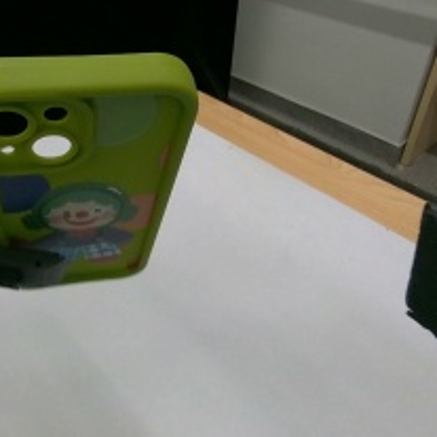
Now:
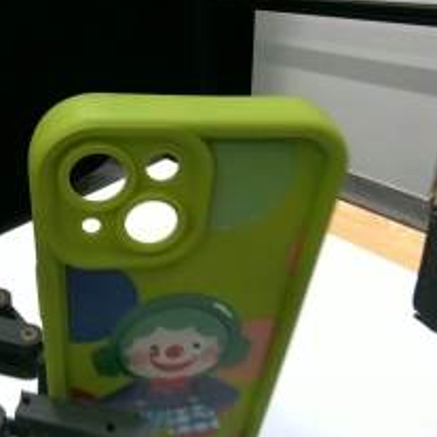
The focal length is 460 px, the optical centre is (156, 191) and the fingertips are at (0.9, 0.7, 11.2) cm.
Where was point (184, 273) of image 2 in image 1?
[82, 172]
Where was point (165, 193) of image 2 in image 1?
[60, 130]
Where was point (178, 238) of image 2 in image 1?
[74, 154]
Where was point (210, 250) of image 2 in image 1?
[99, 158]
